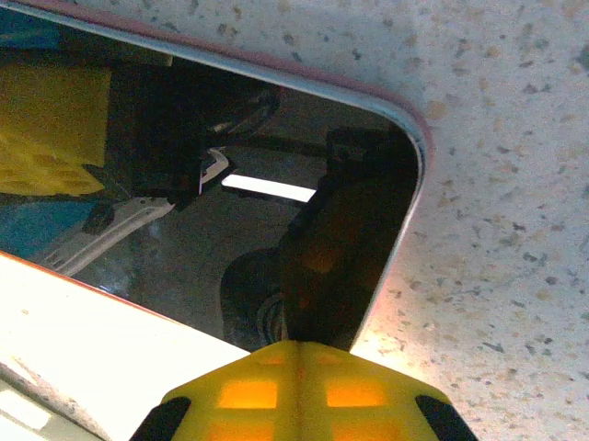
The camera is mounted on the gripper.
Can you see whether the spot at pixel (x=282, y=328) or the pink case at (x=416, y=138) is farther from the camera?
the spot at pixel (x=282, y=328)
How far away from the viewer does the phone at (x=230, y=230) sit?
9.2cm
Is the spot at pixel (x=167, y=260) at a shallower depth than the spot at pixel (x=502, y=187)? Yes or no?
no
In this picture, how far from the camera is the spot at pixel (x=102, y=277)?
10.9cm
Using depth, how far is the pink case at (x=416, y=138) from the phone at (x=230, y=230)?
4.9cm
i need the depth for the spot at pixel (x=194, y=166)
8.6cm
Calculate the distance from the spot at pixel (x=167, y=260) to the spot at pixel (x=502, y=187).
8.5cm
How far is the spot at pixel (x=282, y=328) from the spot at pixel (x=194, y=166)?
4.7cm
